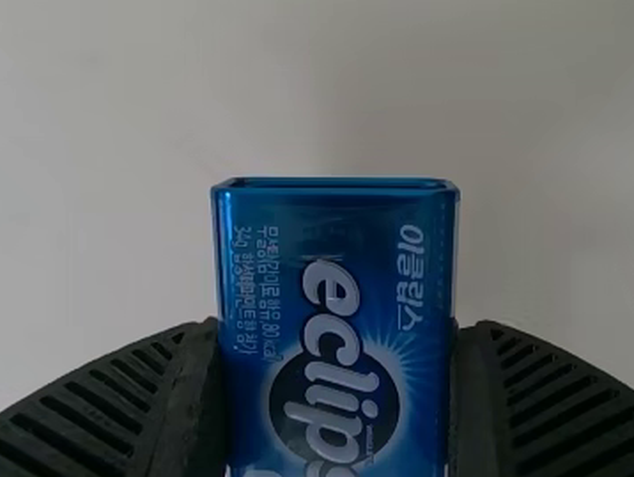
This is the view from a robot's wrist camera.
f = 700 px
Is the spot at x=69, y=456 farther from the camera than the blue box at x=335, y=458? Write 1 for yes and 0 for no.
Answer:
0
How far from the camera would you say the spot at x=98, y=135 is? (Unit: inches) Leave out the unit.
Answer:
7
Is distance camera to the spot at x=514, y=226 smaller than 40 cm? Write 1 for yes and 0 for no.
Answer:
1
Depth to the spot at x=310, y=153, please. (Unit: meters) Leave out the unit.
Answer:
0.17
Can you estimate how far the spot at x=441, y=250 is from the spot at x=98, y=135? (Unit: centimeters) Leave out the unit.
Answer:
10
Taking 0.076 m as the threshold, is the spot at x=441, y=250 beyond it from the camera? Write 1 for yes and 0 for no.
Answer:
1
